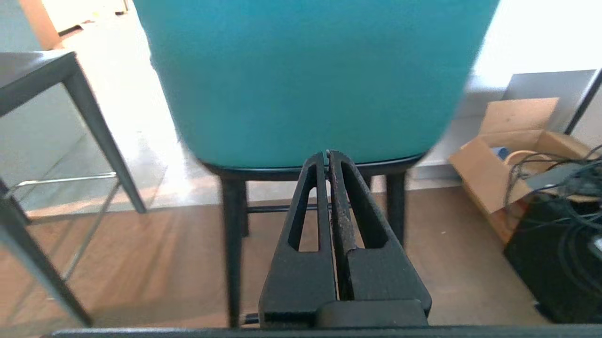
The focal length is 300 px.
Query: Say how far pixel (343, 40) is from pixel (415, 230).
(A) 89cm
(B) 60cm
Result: (A) 89cm
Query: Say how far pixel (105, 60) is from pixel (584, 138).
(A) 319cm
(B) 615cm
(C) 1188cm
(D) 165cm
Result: (A) 319cm
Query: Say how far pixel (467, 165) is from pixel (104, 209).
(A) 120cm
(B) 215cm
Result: (A) 120cm
